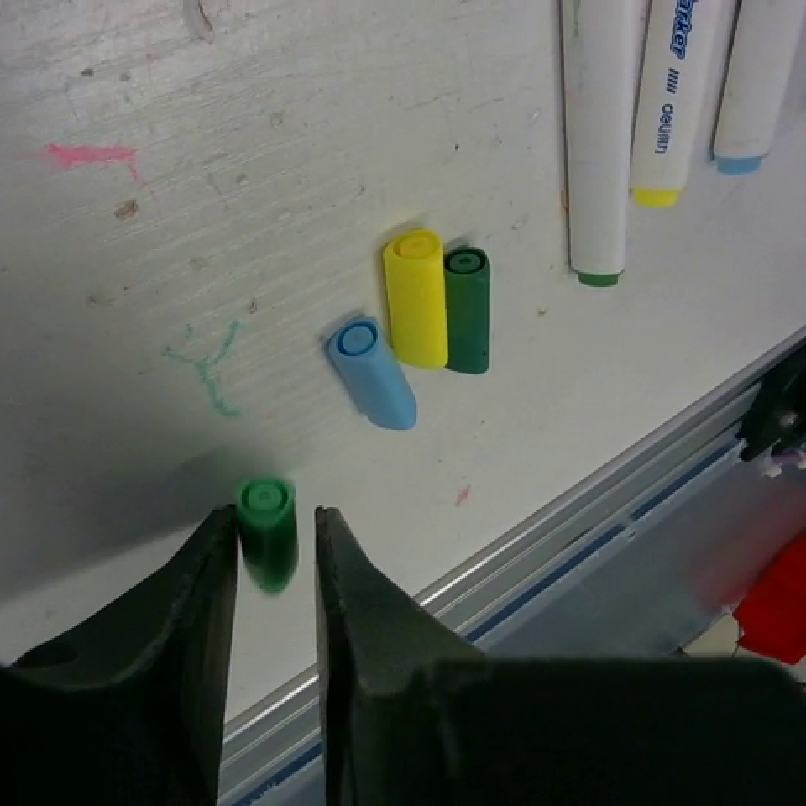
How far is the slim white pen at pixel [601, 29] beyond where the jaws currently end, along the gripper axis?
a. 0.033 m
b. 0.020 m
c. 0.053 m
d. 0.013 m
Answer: c. 0.053 m
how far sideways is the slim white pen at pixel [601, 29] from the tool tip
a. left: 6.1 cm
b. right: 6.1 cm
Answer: b. right: 6.1 cm
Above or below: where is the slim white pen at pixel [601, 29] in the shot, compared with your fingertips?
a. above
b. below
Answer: a. above
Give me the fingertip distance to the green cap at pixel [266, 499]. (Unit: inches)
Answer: 0.4 in
